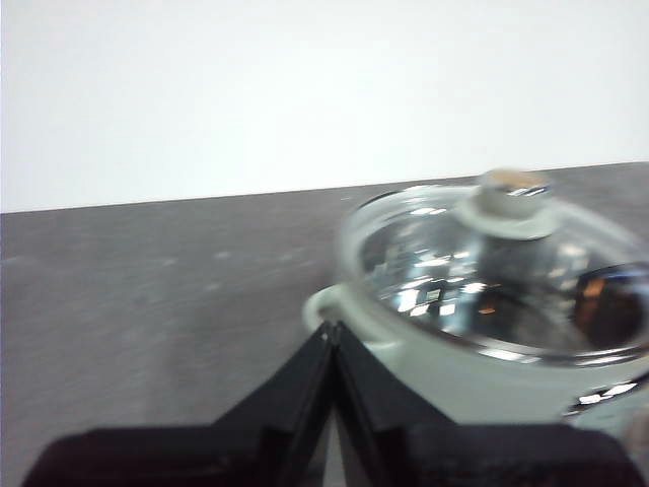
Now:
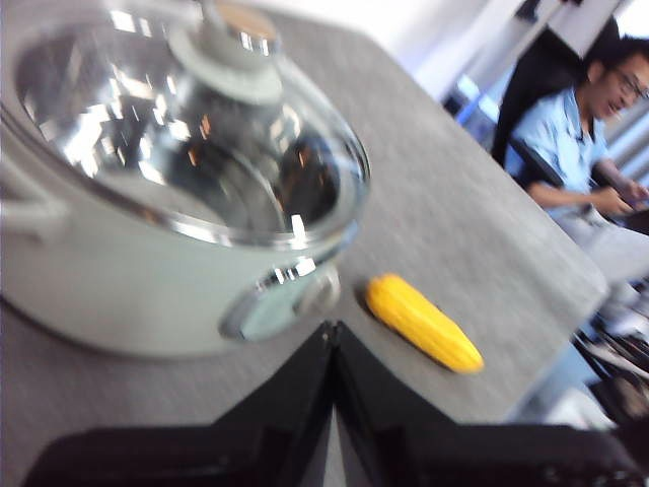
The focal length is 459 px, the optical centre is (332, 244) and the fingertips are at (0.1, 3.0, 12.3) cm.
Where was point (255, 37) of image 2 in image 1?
[530, 188]
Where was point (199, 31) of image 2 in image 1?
[478, 198]
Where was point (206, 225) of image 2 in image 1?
[509, 346]
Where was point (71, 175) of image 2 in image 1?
[400, 319]
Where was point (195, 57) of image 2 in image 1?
[476, 218]
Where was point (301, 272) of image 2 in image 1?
[617, 392]
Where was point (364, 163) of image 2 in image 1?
out of view
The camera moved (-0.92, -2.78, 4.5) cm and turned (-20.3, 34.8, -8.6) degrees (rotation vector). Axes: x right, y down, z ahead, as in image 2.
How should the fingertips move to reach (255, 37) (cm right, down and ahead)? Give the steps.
Same point in image 1: (530, 188)
Lens distortion: small, but the parallax is too slight for a reliable depth
Depth: about 24.6 cm
Right of the camera = (x - centre x) * depth / focal length = (255 - 332) * 24.6 / 459 = -4.1 cm
Down from the camera = (y - centre y) * depth / focal length = (37 - 244) * 24.6 / 459 = -11.1 cm
Offset = (right, down, depth) - fingertips = (-4.1, -11.1, 24.6) - (0.1, 3.0, 12.3) = (-4.2, -14.1, 12.3) cm
Between the fingers? no
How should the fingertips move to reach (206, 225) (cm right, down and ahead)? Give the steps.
Same point in image 1: (509, 346)
Lens distortion: small
Without the rotation = (509, 346) rotated by (20.3, -34.8, 8.6) degrees = (214, 179)
Shift in y = 179 - 225 = -46 px
Pixels from centre = 179 - 244 = -65 px
Depth = (focal length * move down - pixels from centre * move ahead) / shift = (459 * (-2.78) - (-65) * 4.5) / (-46) = (-1276.02 - (-292.5)) / (-46) = -983.52 / (-46) = 21.4 cm
Right of the camera = (x - centre x) * depth / focal length = (206 - 332) * 21.4 / 459 = -5.9 cm
Down from the camera = (y - centre y) * depth / focal length = (225 - 244) * 21.4 / 459 = -0.9 cm
Offset = (right, down, depth) - fingertips = (-5.9, -0.9, 21.4) - (0.1, 3.0, 12.3) = (-6.0, -3.9, 9.1) cm
Between the fingers? no
